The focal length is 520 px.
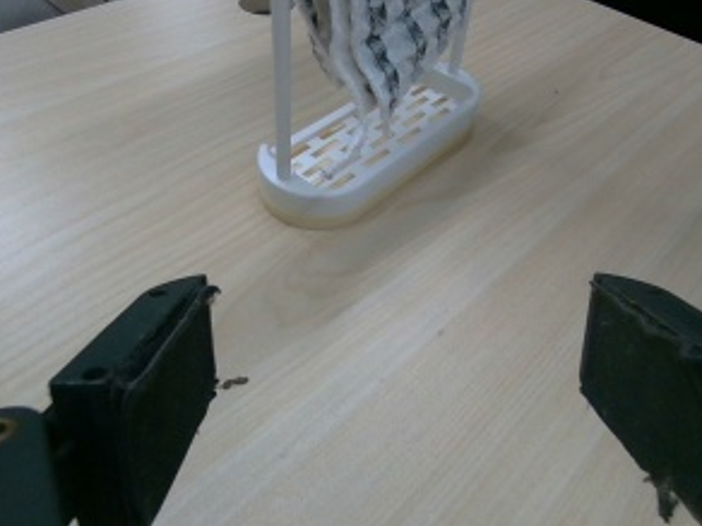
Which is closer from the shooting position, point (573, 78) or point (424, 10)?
point (424, 10)

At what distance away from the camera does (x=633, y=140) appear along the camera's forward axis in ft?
1.176

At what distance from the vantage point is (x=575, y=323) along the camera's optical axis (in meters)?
0.255

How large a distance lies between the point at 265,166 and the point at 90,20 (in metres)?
0.267

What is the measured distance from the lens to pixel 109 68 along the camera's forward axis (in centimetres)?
37.9

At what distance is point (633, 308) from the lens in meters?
0.080

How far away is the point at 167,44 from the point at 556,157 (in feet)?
0.991

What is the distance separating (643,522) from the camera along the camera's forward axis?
0.195 m

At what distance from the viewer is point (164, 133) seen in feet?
1.089

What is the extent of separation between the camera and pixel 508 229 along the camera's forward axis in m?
0.294

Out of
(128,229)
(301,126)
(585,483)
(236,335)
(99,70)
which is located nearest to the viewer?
(585,483)

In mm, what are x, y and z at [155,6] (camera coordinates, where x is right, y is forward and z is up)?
(-167, 447, 220)

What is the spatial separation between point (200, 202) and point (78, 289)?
79mm

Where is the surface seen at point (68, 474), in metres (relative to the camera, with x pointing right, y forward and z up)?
(-0.035, 0.065, -0.027)

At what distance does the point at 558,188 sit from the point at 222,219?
203 mm

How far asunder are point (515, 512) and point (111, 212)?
24.4 cm

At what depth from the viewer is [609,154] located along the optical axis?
346 millimetres

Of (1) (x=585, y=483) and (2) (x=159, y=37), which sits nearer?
(1) (x=585, y=483)

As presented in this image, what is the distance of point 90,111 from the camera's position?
34.3 centimetres

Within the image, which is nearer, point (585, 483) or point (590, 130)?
point (585, 483)

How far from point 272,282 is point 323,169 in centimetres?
7.8

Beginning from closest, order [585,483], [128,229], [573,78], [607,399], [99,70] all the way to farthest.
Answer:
[607,399] < [585,483] < [128,229] < [99,70] < [573,78]

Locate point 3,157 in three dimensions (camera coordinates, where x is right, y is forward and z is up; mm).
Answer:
(-205, 309, 62)
